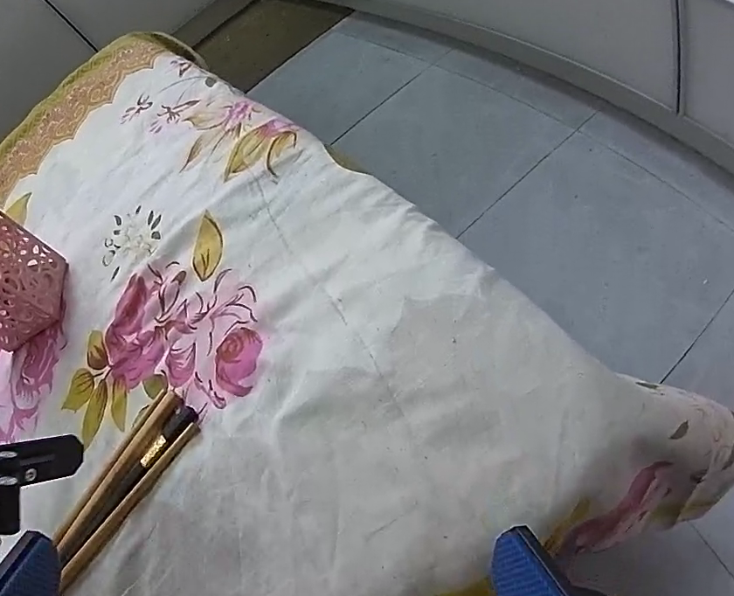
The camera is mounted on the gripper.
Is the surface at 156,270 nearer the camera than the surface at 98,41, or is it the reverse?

the surface at 156,270

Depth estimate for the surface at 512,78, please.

77.4 centimetres

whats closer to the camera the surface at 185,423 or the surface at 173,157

the surface at 185,423

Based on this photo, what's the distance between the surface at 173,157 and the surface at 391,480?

31.8 centimetres

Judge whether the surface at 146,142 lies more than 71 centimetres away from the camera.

no

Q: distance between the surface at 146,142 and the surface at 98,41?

88.6 centimetres

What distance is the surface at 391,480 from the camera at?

21.1 centimetres

